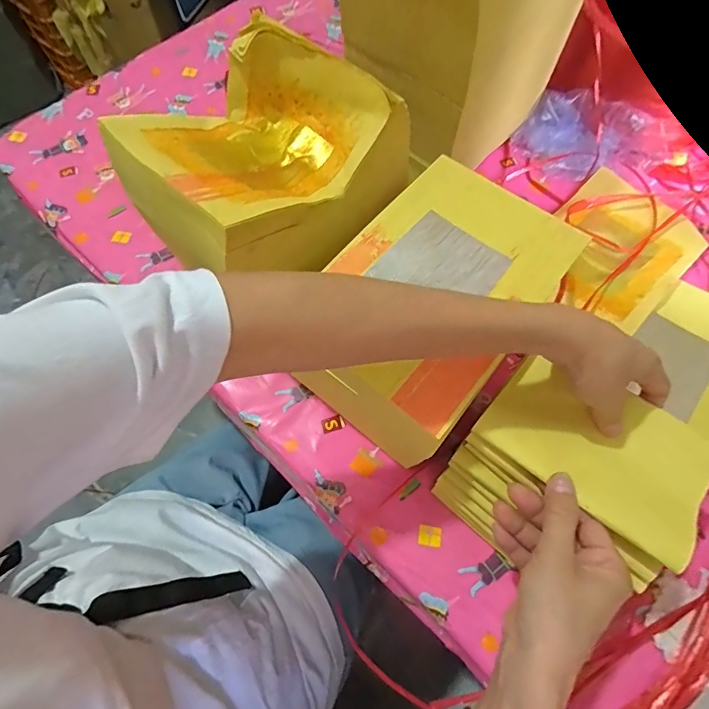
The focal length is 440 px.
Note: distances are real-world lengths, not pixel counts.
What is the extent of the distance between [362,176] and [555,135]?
1.146ft

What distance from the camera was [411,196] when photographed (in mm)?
406

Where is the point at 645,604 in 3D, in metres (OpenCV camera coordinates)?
(0.253, 0.218, 0.387)

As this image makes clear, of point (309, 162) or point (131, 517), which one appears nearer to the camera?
point (309, 162)

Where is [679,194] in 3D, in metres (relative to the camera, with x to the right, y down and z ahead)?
(0.406, -0.200, 0.554)

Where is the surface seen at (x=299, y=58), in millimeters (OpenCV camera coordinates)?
(-48, -258, 387)

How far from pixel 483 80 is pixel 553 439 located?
0.366 metres

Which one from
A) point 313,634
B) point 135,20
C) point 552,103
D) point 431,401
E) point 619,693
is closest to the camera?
point 431,401

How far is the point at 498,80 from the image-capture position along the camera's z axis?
471 mm

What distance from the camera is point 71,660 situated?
0.212 m

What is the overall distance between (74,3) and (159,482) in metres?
1.391

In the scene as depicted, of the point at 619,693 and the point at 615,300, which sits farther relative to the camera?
the point at 615,300

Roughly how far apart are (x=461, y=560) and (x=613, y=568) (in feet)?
0.479

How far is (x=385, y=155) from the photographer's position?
411mm

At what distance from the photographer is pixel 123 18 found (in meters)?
1.180

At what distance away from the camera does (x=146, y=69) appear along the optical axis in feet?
2.169

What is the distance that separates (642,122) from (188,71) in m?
0.620

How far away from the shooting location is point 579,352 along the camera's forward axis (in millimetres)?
287

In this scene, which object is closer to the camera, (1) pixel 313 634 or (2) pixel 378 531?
(2) pixel 378 531

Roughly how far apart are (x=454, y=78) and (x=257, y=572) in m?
0.564

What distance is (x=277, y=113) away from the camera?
42.0 centimetres

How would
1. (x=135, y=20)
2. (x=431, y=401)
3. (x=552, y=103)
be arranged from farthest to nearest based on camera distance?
(x=135, y=20)
(x=552, y=103)
(x=431, y=401)

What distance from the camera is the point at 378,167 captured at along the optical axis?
41.6 cm
